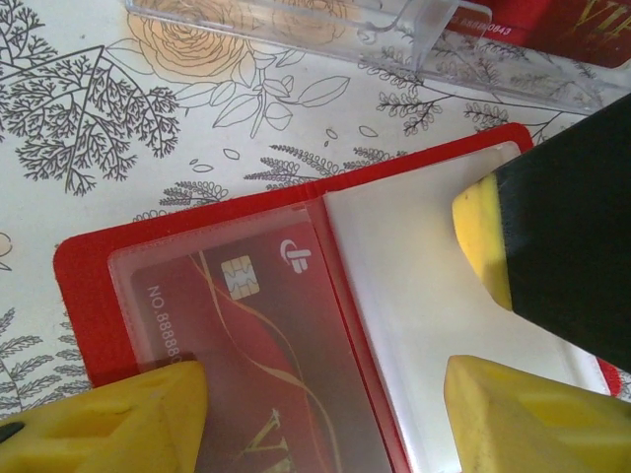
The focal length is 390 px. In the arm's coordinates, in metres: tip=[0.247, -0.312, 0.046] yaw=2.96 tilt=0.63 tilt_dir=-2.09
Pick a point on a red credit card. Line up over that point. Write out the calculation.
Red credit card: pixel (246, 305)
Spot straight below the gripper: (311, 364)
Offset right in the image ≈ -0.019 m
Offset up in the image ≈ 0.018 m
Image right, in the arm's axes = (cos(yaw), sin(yaw)) = (cos(2.96), sin(2.96)) = (-0.984, 0.181)
Image up, in the arm's axes = (-sin(yaw), cos(yaw)) = (-0.181, -0.984)
Move = offset right * image right + offset up * image up = -0.019 * (-0.984, 0.181) + 0.018 * (-0.181, -0.984) = (0.015, -0.021) m
Target = tip + move = (0.247, -0.312) + (0.015, -0.021) = (0.262, -0.333) m
Length of the move = sqrt(0.015^2 + (-0.021)^2) = 0.026 m
Lined up before moving (within 0.02 m)? 0.026 >= 0.02, so no
